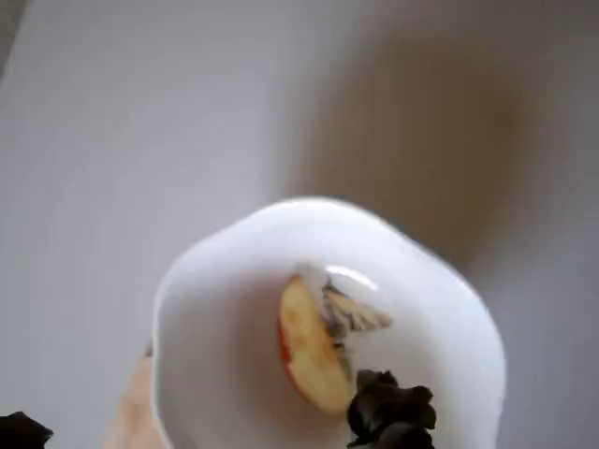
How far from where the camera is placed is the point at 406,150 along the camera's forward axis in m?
0.173

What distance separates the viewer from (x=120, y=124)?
223 mm

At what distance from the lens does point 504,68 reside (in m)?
0.159

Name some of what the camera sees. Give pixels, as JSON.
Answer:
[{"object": "small white scallop-rimmed bowl", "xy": [197, 281]}]

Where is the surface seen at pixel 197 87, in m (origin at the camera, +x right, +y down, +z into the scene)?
(-0.047, -0.099, 0.205)

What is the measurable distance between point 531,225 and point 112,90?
0.860 feet

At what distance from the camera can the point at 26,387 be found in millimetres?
269

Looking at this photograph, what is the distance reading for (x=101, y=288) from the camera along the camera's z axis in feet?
0.793

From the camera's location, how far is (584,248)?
6.00 inches

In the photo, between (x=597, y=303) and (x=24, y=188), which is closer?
(x=597, y=303)

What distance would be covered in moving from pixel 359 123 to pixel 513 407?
169mm

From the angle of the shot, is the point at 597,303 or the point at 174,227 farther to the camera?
the point at 174,227

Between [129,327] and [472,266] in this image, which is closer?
[472,266]

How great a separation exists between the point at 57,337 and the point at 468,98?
0.319m

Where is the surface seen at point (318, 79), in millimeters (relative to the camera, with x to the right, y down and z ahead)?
(26, -94, 184)

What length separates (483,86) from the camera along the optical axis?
0.530 feet

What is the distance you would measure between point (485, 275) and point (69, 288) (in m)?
0.278

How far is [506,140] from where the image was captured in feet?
0.525
